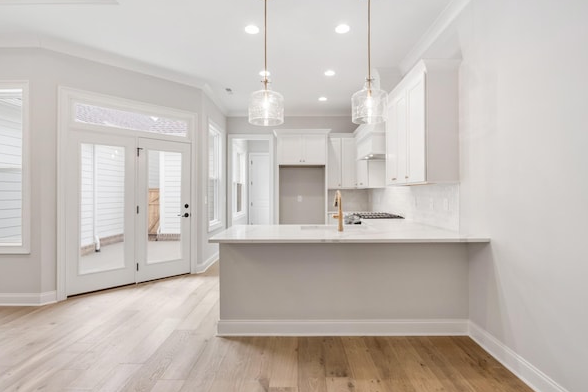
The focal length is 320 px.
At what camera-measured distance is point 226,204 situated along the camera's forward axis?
20.9ft

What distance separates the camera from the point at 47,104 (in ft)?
11.6

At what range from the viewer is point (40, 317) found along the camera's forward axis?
10.3 feet

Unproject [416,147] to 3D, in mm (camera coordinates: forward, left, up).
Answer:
(2931, -1118, 444)

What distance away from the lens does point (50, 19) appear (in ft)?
10.2

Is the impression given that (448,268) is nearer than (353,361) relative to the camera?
No

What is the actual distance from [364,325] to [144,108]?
374 cm

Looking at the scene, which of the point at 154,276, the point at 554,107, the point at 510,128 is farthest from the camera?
the point at 154,276

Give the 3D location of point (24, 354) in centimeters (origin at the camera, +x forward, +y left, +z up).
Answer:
(242, 202, -118)

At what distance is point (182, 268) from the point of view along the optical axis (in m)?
4.66

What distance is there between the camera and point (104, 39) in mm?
3485

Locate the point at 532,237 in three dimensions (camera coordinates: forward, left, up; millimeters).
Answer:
(1964, -1451, -252)

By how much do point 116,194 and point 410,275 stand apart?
3.53 meters

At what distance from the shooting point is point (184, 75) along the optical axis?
450 centimetres

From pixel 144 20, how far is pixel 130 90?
1.26 meters

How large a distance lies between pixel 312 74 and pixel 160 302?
3.43 metres

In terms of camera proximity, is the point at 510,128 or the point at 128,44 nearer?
the point at 510,128

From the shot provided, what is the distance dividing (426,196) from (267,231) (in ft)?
6.05

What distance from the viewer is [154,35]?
11.1ft

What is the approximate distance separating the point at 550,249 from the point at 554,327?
44 centimetres

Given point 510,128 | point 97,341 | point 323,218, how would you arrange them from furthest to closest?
point 323,218, point 97,341, point 510,128

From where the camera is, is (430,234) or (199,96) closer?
(430,234)

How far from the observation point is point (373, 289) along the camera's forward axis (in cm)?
273
